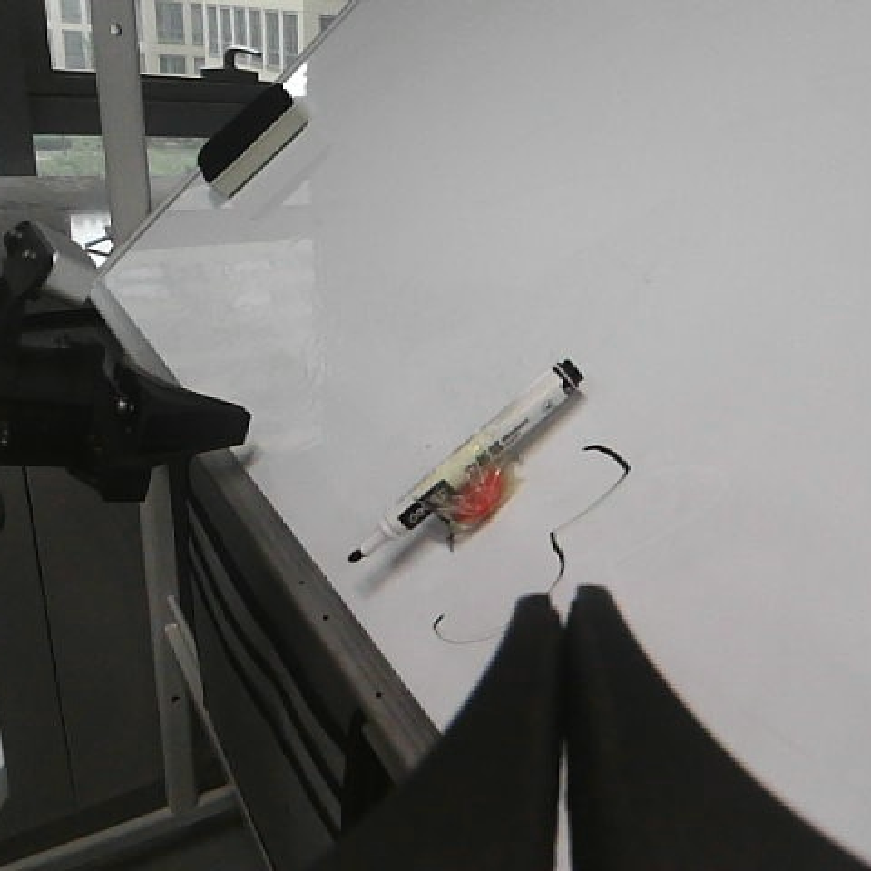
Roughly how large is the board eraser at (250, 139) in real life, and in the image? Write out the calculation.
Actual size ≈ 11.0 cm
Edges: (206, 181), (293, 99)
Size in pixels = √((293 − 206)² + (181 − 99)²) = 120 px
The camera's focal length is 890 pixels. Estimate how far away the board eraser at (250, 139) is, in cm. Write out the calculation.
Distance = focal length × actual size ÷ size in pixels = 890 × 11.0 ÷ 120 = 81.6 cm
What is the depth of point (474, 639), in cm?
38.0
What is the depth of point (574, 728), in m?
0.089
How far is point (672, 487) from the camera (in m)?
0.374
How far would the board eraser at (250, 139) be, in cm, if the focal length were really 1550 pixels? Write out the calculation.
Distance = focal length × actual size ÷ size in pixels = 1550 × 11.0 ÷ 120 = 142.1 cm
